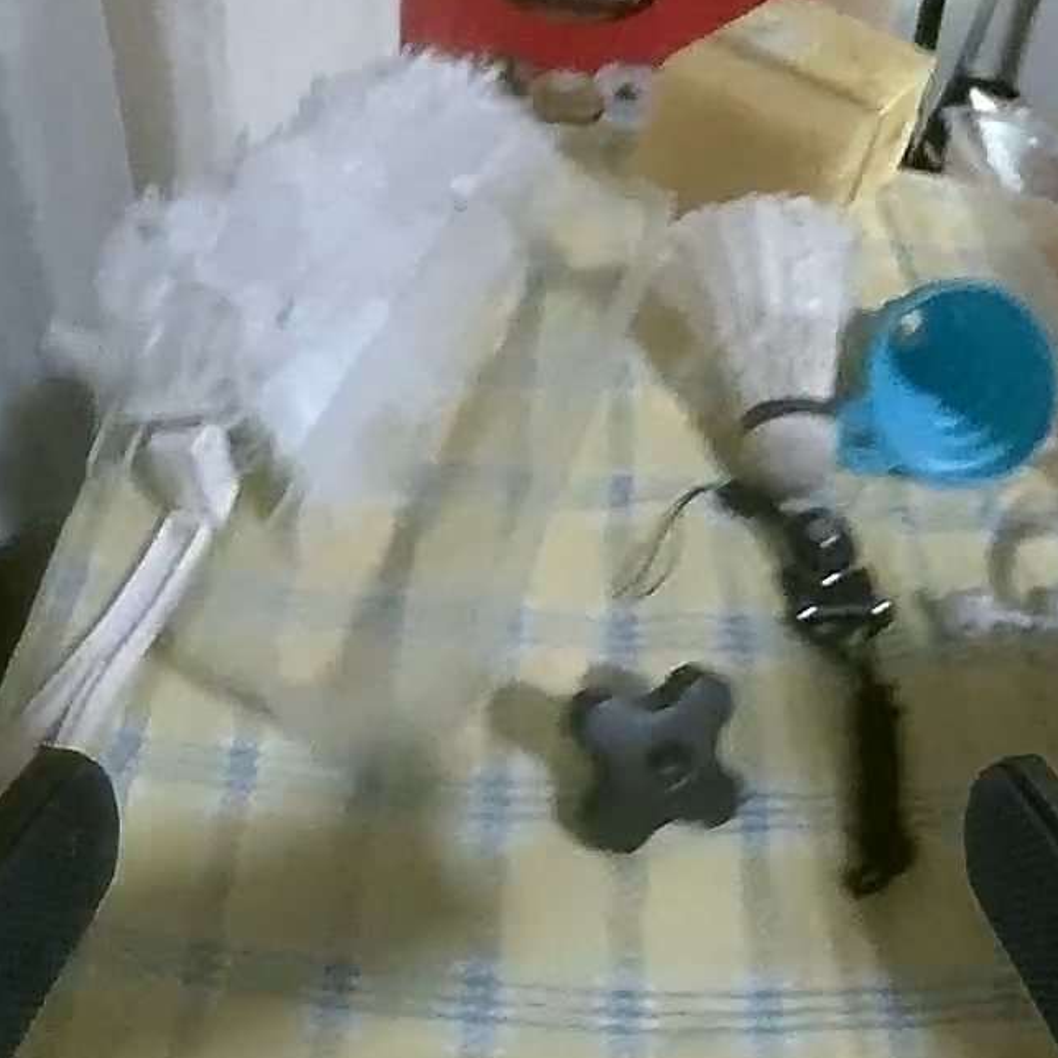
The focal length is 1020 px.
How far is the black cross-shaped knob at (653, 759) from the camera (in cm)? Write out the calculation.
Actual size ≈ 3.1 cm
Opposite edges: (581, 766), (721, 753)
Size in the image = √((721 - 581)² + (766 - 753)²) = 141 px
Distance from the camera = focal length · actual size / size in the image = 1020 · 3.1 / 141 = 22.4 cm
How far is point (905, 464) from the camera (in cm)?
29.6
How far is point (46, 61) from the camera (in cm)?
36.3
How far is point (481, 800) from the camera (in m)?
0.222
